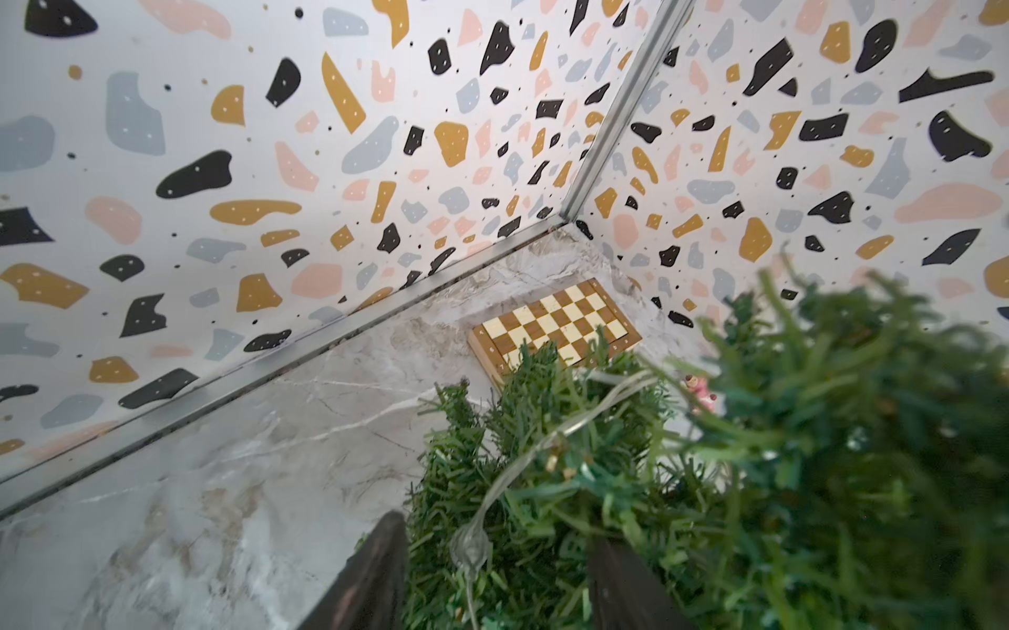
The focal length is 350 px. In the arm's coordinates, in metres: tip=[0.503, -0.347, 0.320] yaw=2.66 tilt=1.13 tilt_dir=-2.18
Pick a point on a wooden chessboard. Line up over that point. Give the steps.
Wooden chessboard: pixel (562, 318)
Where the gripper would land: (411, 587)
Gap right in the picture ≈ 0.168 m
Gap up in the picture ≈ 0.301 m
Picture right, in the arm's axes = (cos(yaw), sin(yaw)) = (cos(2.66), sin(2.66)) = (-0.886, 0.463)
Picture up, in the arm's axes = (-sin(yaw), cos(yaw)) = (-0.463, -0.886)
Move = gap right · picture right + gap up · picture up = 0.168 · (-0.886, 0.463) + 0.301 · (-0.463, -0.886) = (-0.288, -0.189) m
Target = tip + move = (0.503, -0.347) + (-0.288, -0.189) = (0.215, -0.536) m
Length of the move = √((-0.288)² + (-0.189)²) = 0.344 m
Lined up before the move (within 0.02 m)? 0.344 ≥ 0.02, so no
